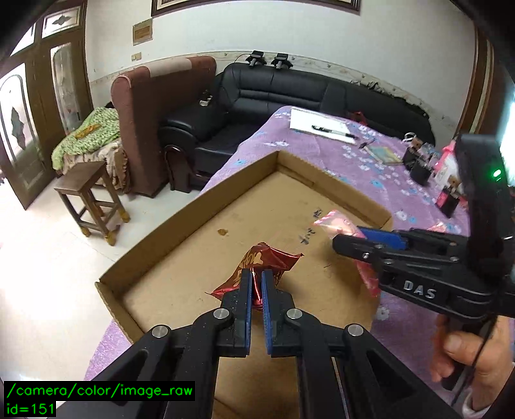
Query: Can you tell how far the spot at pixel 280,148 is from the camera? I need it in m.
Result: 0.379 m
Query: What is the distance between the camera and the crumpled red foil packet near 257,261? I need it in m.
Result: 0.137 m
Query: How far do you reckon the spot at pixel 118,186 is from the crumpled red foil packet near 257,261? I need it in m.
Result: 1.511 m
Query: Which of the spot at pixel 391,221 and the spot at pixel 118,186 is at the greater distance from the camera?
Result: the spot at pixel 118,186
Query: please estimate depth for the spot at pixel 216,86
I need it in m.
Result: 1.284 m
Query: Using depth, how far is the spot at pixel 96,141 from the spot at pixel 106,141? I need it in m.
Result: 0.127 m
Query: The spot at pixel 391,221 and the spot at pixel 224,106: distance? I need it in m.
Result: 1.473 m
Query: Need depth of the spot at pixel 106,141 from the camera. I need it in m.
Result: 1.157 m
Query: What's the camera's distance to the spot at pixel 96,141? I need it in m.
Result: 1.145 m
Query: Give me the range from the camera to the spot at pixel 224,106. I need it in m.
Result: 1.323 m
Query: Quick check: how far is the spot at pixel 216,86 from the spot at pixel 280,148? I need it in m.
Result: 1.346 m
